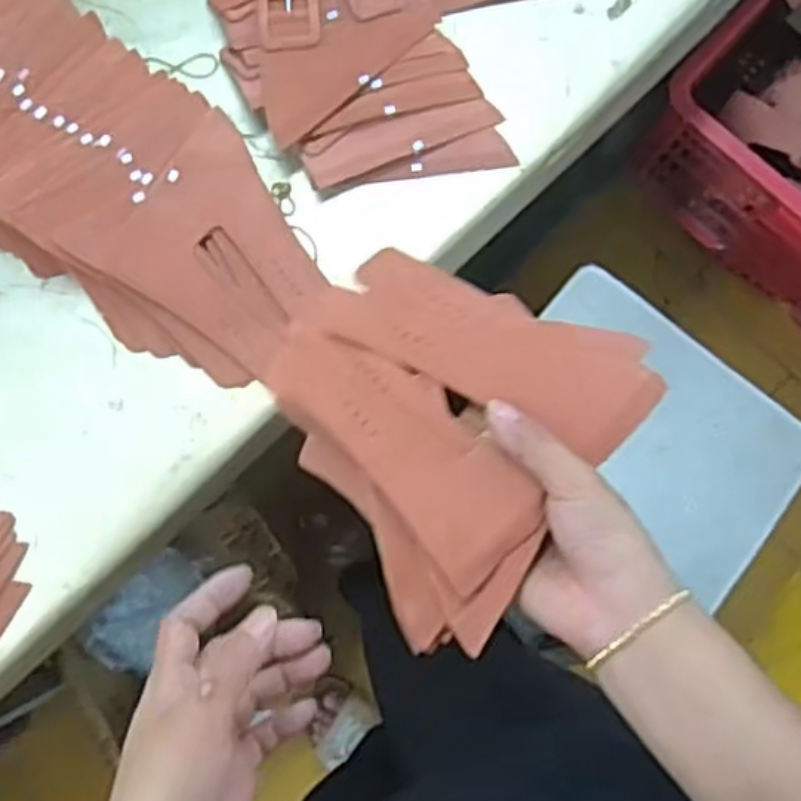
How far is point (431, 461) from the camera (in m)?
0.47
